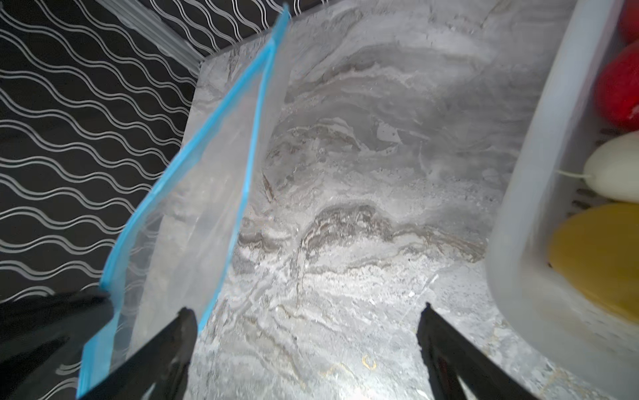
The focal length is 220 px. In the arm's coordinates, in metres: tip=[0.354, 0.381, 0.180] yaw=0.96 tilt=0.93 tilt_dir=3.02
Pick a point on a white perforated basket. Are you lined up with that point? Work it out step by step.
White perforated basket: at (540, 317)
Spot straight below the gripper: (391, 291)
Offset right in the picture ~ 0.109 m
Offset up in the picture ~ -0.014 m
Picture right, in the arm's axes = (cos(yaw), sin(yaw)) = (cos(0.96), sin(0.96)) = (0.574, 0.819)
Picture up, in the arm's axes = (-sin(yaw), cos(yaw)) = (-0.819, 0.574)
Move = offset right * picture right + offset up * picture up = 0.109 * (0.574, 0.819) + (-0.014) * (-0.819, 0.574) = (0.074, 0.081) m
Target = tip + move = (0.354, 0.381) + (0.074, 0.081) = (0.428, 0.462) m
Distance to move = sqrt(0.074**2 + 0.081**2) = 0.110 m
Lined up (within 0.02 m)? 0.110 >= 0.02, so no
